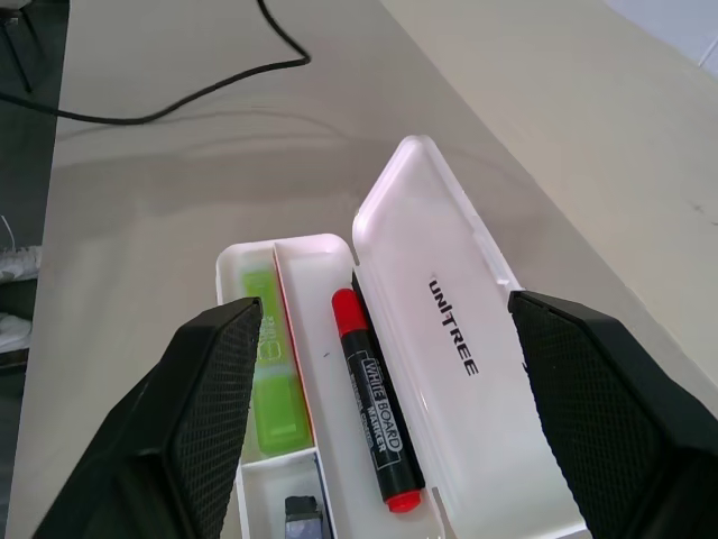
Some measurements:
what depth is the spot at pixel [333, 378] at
Its depth is about 257 millimeters.

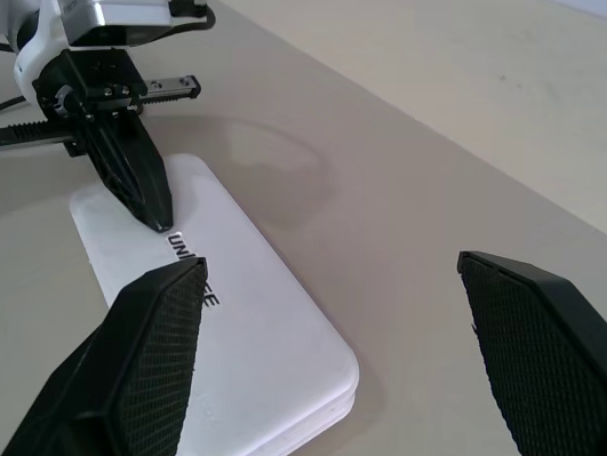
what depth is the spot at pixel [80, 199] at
Its depth is about 274 millimeters.

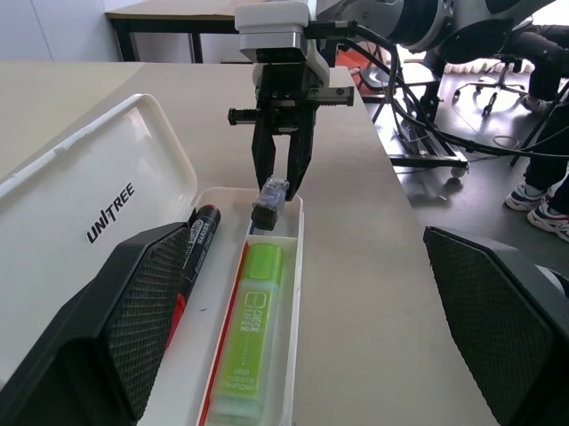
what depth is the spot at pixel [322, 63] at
Its depth is about 264 millimeters.

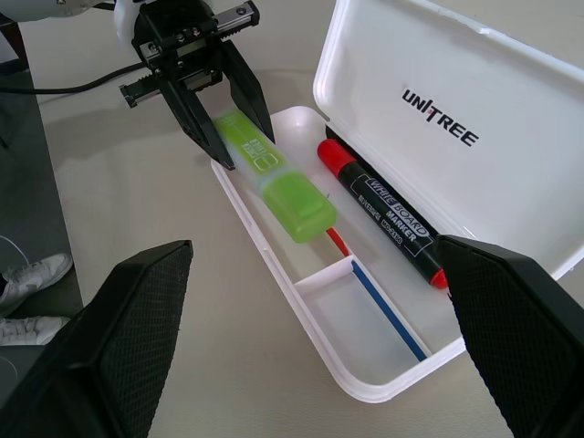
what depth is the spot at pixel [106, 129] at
Its depth is about 311 millimeters.

